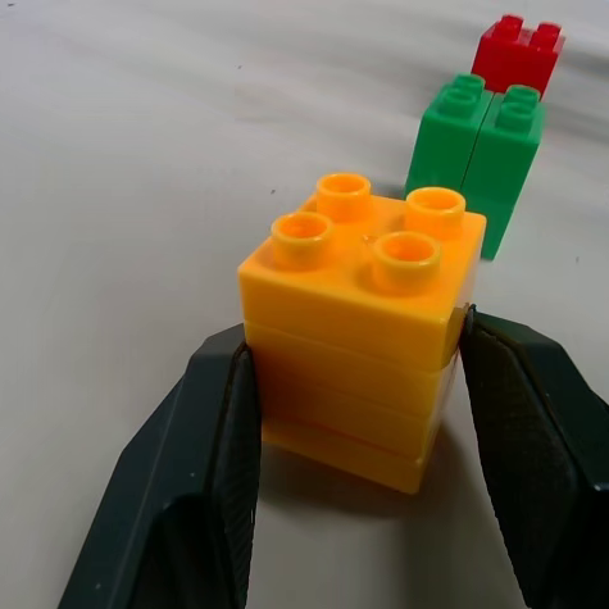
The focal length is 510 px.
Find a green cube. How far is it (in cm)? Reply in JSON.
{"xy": [451, 121], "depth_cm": 13.5}
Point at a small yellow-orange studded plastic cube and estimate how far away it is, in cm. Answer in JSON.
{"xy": [360, 272], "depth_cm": 7.8}
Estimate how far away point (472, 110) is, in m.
0.139
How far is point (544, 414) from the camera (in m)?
0.065
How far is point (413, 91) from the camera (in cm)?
23.9
